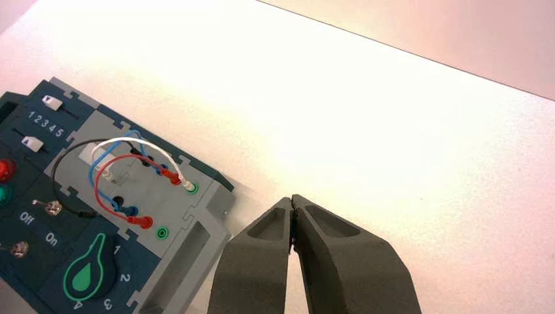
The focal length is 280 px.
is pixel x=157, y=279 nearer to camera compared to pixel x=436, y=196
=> yes
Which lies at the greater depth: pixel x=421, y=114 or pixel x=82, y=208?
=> Farther: pixel x=421, y=114
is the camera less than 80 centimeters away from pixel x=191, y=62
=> yes
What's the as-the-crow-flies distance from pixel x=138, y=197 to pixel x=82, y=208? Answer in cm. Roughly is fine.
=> ~7 centimeters
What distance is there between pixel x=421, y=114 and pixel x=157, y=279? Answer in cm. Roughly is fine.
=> Close to 43 centimeters.
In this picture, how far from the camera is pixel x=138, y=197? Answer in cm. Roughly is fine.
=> Looks like 33 centimeters.
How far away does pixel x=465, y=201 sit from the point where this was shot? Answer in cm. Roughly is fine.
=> 38 centimeters or so.
